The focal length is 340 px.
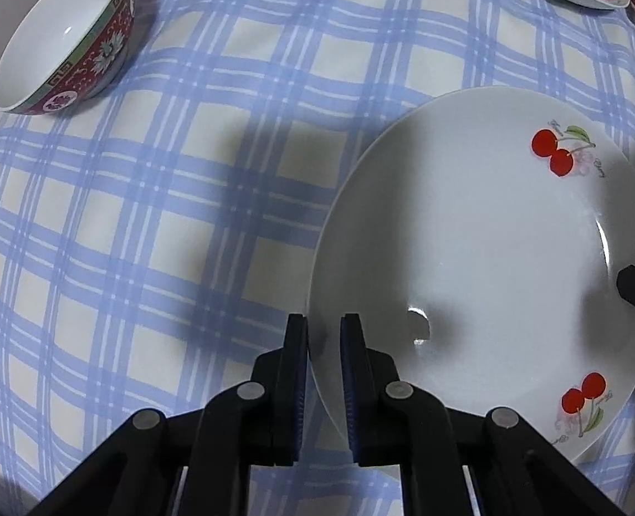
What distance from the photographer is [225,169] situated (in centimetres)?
15.3

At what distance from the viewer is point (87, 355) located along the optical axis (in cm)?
14.7

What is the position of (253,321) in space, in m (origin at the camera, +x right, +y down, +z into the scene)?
(-0.028, 0.028, 0.148)

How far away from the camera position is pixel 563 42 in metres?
0.148

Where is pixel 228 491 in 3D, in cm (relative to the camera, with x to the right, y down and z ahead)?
(-1.6, 4.3, 5.0)

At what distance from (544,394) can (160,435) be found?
0.168 m

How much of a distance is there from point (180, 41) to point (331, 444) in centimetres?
22.3

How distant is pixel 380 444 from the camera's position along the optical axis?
6.8 centimetres

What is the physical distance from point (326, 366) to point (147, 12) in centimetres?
23.6

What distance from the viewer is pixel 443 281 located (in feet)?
0.490

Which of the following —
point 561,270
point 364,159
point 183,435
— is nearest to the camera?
point 183,435

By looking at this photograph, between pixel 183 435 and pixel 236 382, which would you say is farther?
pixel 236 382

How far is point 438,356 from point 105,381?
166mm

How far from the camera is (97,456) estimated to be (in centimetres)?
5.4

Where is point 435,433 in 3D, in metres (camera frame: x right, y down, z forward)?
(0.025, 0.038, 0.064)

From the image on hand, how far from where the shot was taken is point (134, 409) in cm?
14.5

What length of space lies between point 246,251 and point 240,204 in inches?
0.85

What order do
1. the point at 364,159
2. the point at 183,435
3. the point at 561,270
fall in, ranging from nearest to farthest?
1. the point at 183,435
2. the point at 364,159
3. the point at 561,270

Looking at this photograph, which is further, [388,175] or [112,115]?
[112,115]

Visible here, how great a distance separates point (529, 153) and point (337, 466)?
178mm

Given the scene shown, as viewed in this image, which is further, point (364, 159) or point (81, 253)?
point (81, 253)

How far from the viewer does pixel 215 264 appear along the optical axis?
151 mm

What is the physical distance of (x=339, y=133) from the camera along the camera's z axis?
0.498 feet
